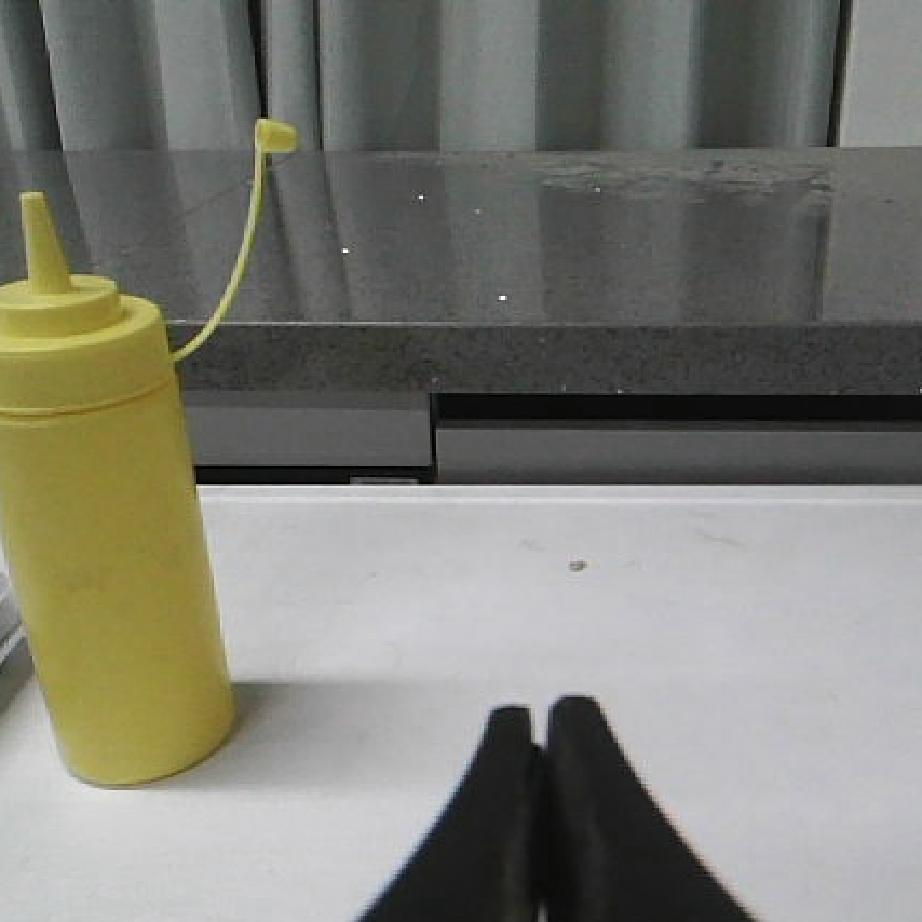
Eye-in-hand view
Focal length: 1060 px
### Forward distance along the gripper's pointing direction, fingertips to the bottle at (98, 551)?
A: 454 millimeters
B: 141 millimeters
C: 307 millimeters
D: 208 millimeters
D

### Would the gripper have to move left or right to meet the bottle at (98, 551)?
A: left
B: right
A

